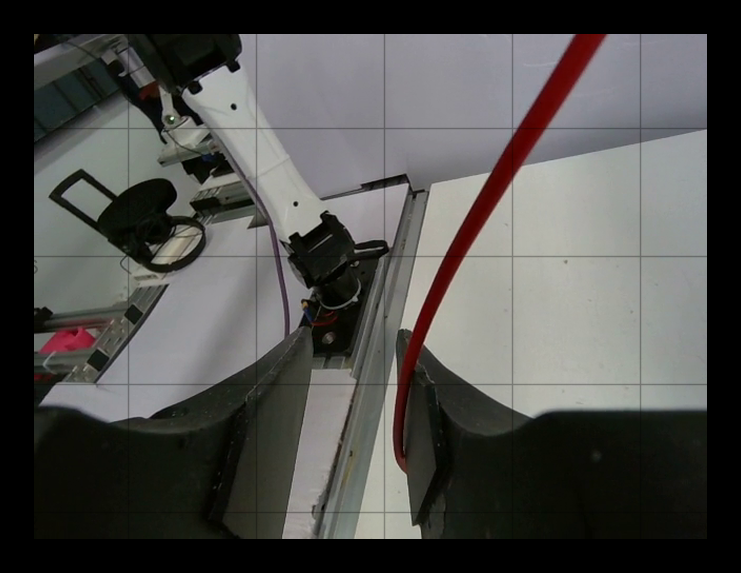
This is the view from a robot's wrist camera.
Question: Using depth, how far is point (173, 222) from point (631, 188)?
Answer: 920 millimeters

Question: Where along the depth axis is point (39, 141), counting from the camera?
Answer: 2086 millimeters

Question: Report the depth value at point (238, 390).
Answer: 88 millimeters

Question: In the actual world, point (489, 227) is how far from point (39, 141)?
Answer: 2473 millimeters

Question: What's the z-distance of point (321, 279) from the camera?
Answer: 537 millimeters

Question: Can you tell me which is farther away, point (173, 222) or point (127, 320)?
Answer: point (173, 222)

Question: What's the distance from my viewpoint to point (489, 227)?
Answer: 620 millimeters

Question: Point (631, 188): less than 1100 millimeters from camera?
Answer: yes

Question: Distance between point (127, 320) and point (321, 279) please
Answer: 490 millimeters

